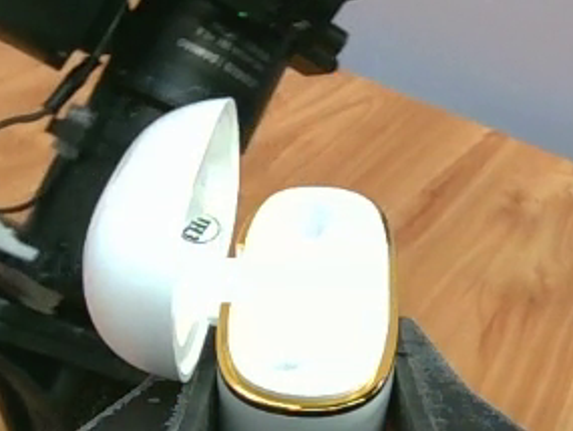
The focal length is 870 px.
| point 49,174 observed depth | 28.8 centimeters |
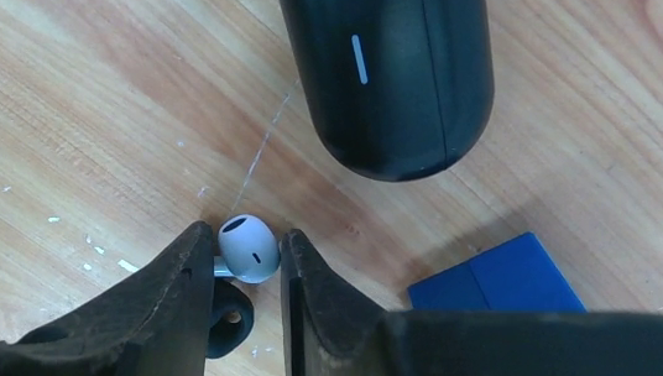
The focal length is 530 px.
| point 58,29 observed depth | 11.7 centimeters |
